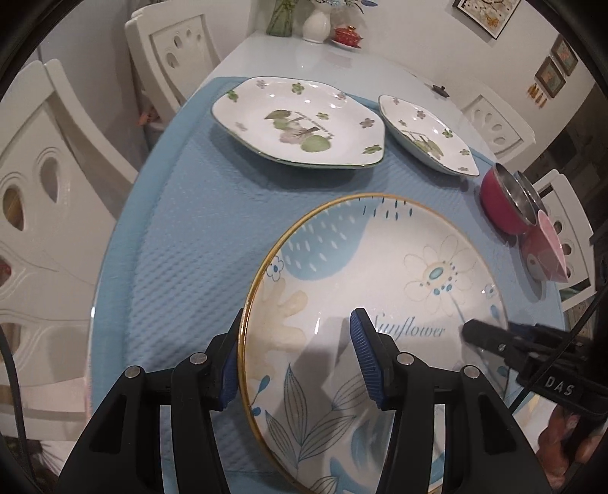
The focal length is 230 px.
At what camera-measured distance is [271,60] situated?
360mm

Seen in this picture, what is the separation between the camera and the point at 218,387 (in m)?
0.066

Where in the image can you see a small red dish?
(345, 36)

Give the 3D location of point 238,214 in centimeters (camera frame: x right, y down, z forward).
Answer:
(-4.8, -3.0, 17.2)

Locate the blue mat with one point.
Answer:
[189, 227]

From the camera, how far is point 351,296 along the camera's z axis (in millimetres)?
135

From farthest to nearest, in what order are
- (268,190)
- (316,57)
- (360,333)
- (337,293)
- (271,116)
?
(316,57) → (271,116) → (268,190) → (337,293) → (360,333)

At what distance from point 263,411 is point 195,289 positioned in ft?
0.286

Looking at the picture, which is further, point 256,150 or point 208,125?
point 208,125

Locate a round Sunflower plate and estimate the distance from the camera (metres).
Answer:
(380,274), 0.148 metres

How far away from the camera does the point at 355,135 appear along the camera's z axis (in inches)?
9.38

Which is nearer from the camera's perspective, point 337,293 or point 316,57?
point 337,293

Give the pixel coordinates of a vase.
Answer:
[315,22]

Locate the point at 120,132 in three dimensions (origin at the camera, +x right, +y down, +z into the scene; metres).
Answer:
(-0.767, -0.516, 0.665)

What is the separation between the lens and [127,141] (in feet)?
2.426

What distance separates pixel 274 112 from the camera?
0.237 metres

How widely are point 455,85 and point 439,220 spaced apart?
1033mm

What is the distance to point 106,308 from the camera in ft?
0.381

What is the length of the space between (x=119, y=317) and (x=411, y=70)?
110.6 centimetres

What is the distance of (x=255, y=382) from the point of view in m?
0.094

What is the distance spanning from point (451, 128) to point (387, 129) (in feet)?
0.961
